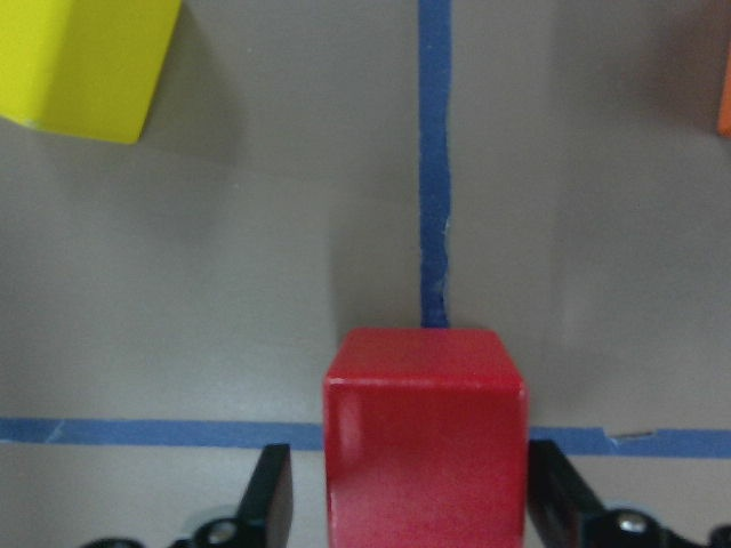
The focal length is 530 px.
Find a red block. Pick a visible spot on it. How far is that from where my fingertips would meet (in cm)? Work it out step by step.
Where the fingertips would meet: pixel (406, 465), depth ≈ 16.0 cm
Red block: pixel (427, 405), depth ≈ 12.7 cm
Forward = object depth − fingertip depth = 12.7 − 16.0 = -3.3 cm
Right of the fingertips ≈ 0.3 cm
Down from the fingertips ≈ -2.6 cm
Straight-line distance = √(forward² + right² + down²) = √((-3.3)² + 0.3² + (-2.6)²) = 4.2 cm
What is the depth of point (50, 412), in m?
0.194
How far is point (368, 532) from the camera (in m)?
0.134
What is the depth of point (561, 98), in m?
0.159
